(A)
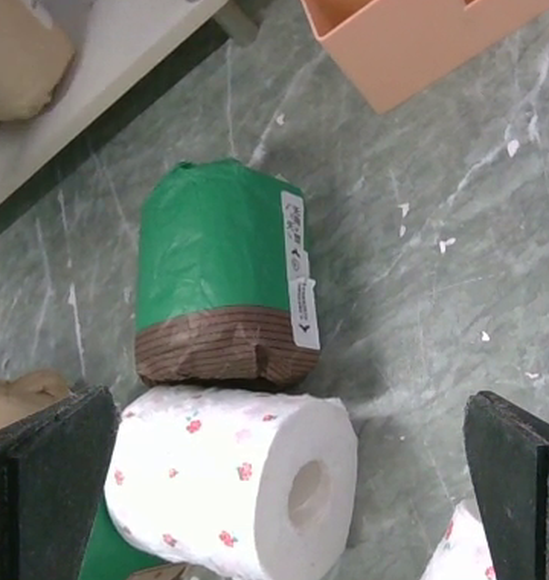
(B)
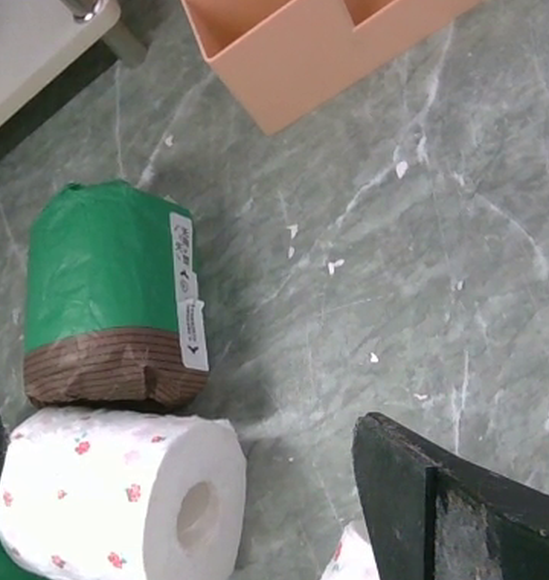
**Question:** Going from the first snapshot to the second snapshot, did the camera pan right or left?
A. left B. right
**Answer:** B

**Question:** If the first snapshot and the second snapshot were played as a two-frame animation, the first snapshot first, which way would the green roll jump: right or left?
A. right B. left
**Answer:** B

